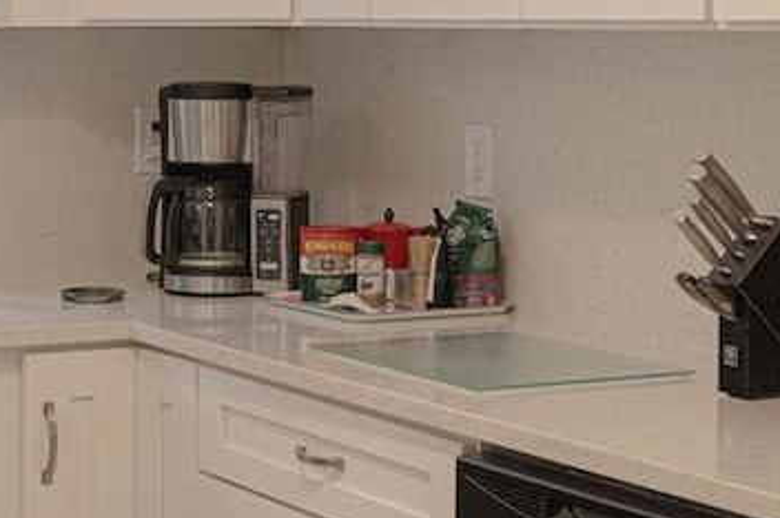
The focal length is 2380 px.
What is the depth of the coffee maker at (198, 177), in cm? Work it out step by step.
Edge pixels: (198, 83), (198, 297)
True size ≈ 36.7 cm
Apparent size = 297 - 83 = 214 px
Distance = focal length · true size / apparent size = 2380 · 36.7 / 214 = 408.2 cm
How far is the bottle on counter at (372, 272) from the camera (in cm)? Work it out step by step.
Edge pixels: (369, 237), (371, 308)
True size ≈ 11.4 cm
Apparent size = √((371 - 369)² + (308 - 237)²) = 71 px
Distance = focal length · true size / apparent size = 2380 · 11.4 / 71 = 382.1 cm
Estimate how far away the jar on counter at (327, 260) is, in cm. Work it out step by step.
Edge pixels: (327, 226), (327, 304)
True size ≈ 12.7 cm
Apparent size = 304 - 226 = 78 px
Distance = focal length · true size / apparent size = 2380 · 12.7 / 78 = 387.5 cm
